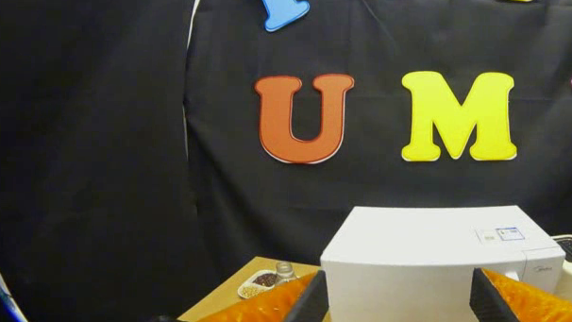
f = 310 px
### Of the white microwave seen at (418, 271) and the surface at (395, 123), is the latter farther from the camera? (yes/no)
Yes

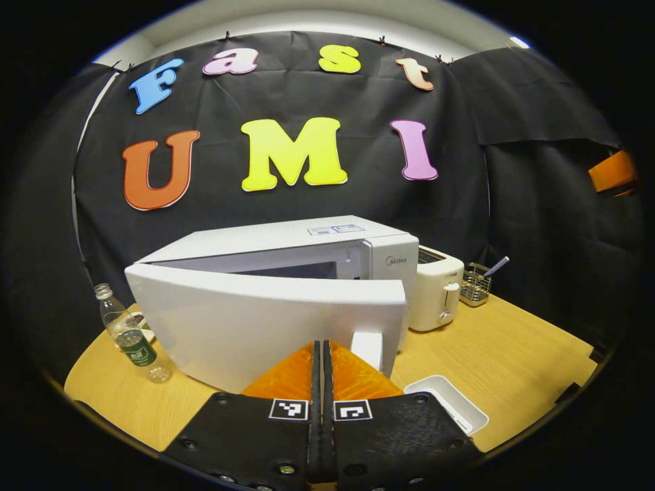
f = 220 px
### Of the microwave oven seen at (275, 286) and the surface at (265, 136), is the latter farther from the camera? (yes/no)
Yes

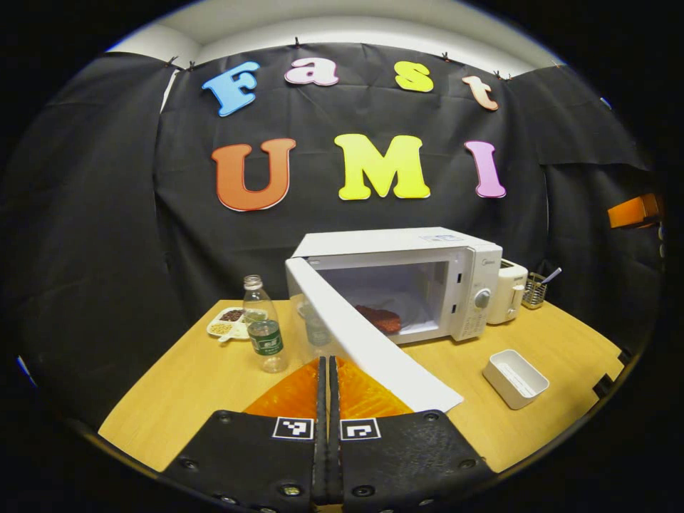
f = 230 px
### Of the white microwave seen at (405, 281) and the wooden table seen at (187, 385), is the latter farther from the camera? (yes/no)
No

